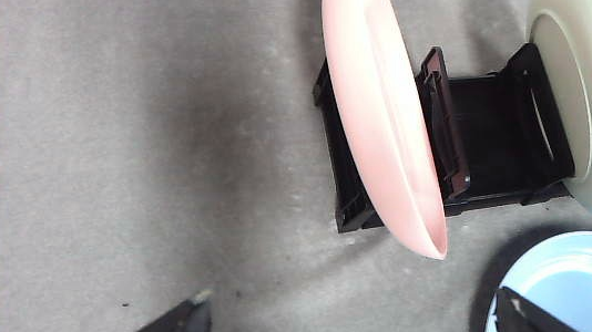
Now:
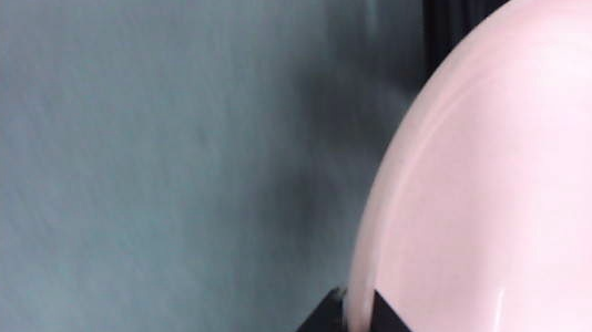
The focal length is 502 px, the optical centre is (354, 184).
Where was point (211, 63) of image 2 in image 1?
[123, 221]
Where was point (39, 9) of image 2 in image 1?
out of view
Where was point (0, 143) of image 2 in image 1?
out of view
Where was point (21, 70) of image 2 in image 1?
out of view
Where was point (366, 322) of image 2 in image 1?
on the gripper
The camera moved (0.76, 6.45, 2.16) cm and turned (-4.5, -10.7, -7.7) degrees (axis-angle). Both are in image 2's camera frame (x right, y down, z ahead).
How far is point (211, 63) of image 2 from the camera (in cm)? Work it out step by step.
Match in image 1: (123, 221)
Lens distortion: small
With the camera's turn undone = (123, 221) rotated by (4.5, 10.7, 7.7) degrees = (229, 157)
Parallax in y = 157 - 63 = 94 px
Pixels from centre = 157 - 184 = -27 px
Depth = (focal length × move down - pixels from centre × move ahead) / parallax = (502 × 6.45 - (-27) × 2.16) / 94 = (3237.9 - (-58.32)) / 94 = 3296.22 / 94 = 35.1 cm
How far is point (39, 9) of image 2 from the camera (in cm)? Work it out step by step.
Match in image 1: out of view, so can't triangulate
Depth by eye ≈ 35.0 cm
